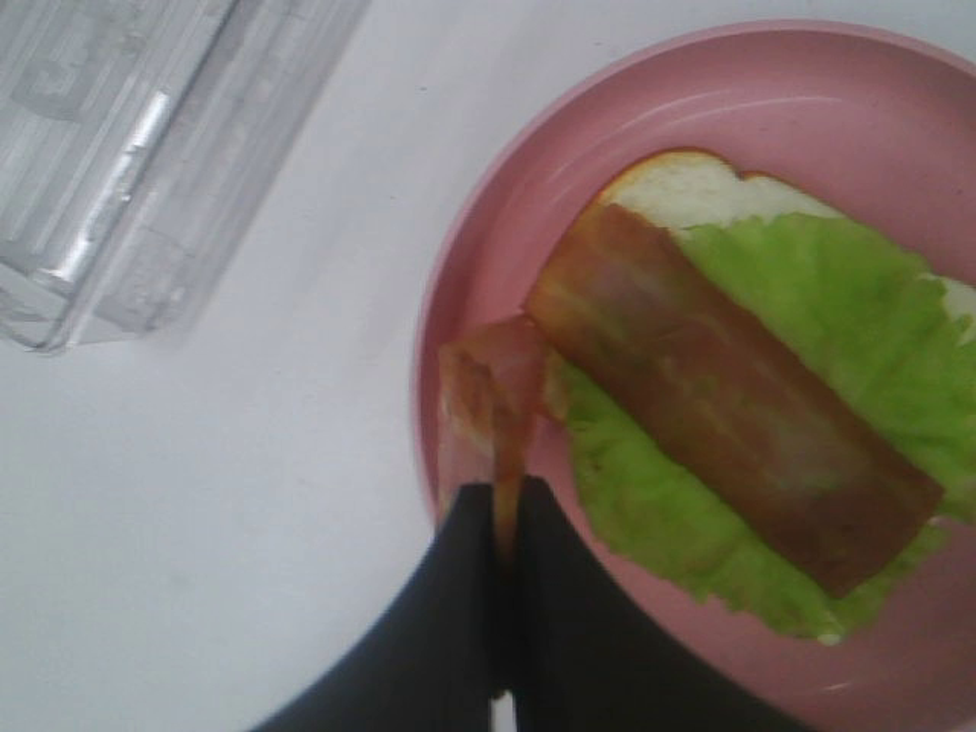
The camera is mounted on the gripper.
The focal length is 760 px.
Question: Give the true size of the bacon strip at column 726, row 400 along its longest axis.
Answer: 4.9 in

